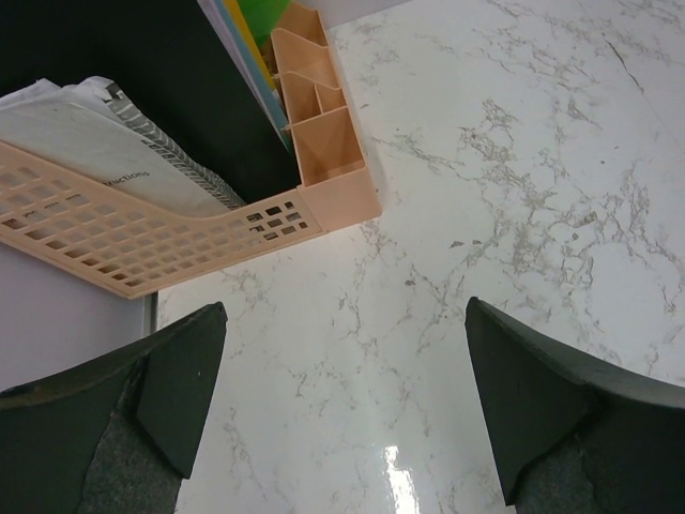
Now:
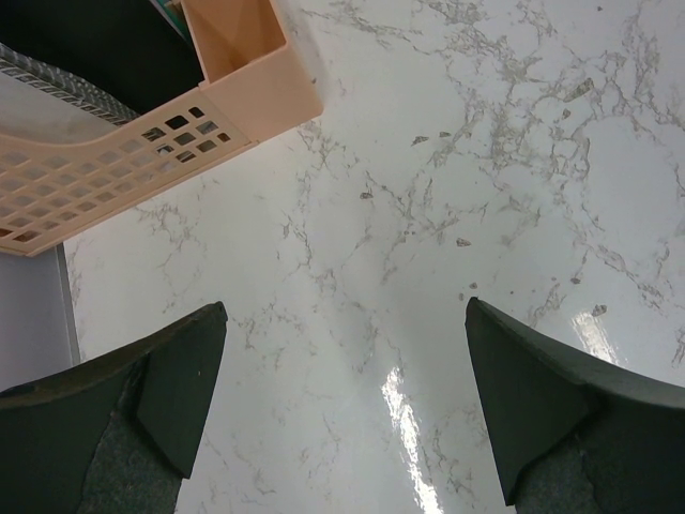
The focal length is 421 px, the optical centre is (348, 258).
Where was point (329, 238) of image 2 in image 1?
[376, 313]
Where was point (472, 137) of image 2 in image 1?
[499, 247]
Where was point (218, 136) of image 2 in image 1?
[299, 224]
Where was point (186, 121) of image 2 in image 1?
[280, 211]
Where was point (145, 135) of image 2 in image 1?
[248, 217]
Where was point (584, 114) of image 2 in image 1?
[589, 238]
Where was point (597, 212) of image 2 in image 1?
[598, 317]
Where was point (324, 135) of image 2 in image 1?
[381, 232]
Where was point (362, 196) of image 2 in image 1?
[406, 283]
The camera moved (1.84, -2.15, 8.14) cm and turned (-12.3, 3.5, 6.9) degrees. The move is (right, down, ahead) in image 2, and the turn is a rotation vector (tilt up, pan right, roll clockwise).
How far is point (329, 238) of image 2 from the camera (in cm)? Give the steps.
In image 1: (376, 313)
Lens distortion: small
Corrected for the turn = (376, 313) rotated by (12.3, -3.5, -6.9) degrees = (351, 220)
Parallax in x = 351 - 329 = 22 px
Pixels from centre = 351 - 348 = 3 px
Depth = (focal length * move right - pixels from centre * move ahead) / parallax = (421 * 1.84 - 3 * 8.14) / 22 = (774.64 - 24.42) / 22 = 750.22 / 22 = 34.1 cm
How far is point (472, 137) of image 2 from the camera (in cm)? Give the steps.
In image 1: (499, 247)
Lens distortion: small
Corrected for the turn = (499, 247) rotated by (12.3, -3.5, -6.9) degrees = (467, 139)
Parallax in x = 467 - 472 = -5 px, too small to triangulate
Estimated depth ≈ 33.2 cm
